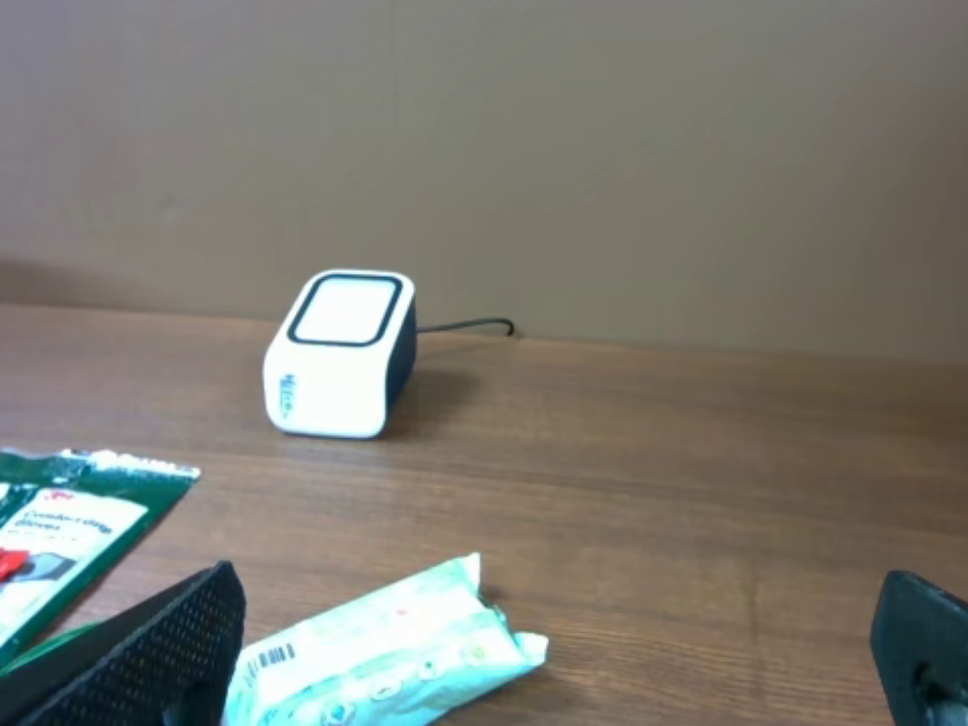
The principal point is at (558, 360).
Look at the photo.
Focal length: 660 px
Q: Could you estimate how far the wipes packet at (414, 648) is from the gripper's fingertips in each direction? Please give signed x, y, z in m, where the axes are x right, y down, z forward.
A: (-0.059, 0.082, 0.171)
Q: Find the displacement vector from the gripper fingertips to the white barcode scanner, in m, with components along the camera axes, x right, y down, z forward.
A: (-0.149, -0.043, 0.360)
